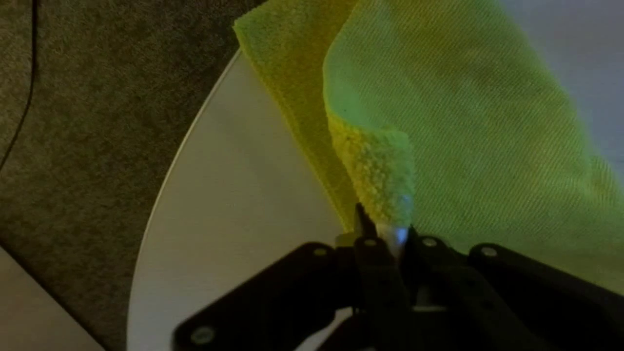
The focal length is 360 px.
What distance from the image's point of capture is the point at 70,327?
159.0cm

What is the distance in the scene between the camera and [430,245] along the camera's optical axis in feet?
0.414

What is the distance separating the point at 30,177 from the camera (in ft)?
4.363

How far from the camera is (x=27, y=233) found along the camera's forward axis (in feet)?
4.797

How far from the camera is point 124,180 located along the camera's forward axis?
1.267 meters

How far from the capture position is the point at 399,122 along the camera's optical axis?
20.6cm

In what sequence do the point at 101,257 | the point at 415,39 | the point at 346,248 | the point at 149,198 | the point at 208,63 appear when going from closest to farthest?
1. the point at 346,248
2. the point at 415,39
3. the point at 208,63
4. the point at 149,198
5. the point at 101,257

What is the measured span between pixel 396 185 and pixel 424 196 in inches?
2.92

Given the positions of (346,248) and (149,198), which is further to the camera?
(149,198)

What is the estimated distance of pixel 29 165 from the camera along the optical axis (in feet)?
4.292

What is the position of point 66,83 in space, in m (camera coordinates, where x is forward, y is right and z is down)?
(1.140, -0.788, -0.301)

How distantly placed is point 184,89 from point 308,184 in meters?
0.963

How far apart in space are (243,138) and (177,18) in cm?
92.7

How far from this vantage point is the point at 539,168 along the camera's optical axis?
20.2 cm

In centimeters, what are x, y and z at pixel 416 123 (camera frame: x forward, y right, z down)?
(20.5, 5.9, -3.1)

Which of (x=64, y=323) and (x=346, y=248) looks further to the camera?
(x=64, y=323)

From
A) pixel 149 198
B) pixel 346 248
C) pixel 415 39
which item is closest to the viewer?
pixel 346 248

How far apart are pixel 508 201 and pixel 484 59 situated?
0.083 metres

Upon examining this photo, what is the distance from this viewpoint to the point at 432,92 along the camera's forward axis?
0.199 m

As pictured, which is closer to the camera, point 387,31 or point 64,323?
point 387,31

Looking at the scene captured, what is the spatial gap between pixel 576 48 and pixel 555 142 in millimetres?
49

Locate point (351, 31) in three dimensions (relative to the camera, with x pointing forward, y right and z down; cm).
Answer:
(19.1, 2.0, -7.8)

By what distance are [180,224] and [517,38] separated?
0.819ft
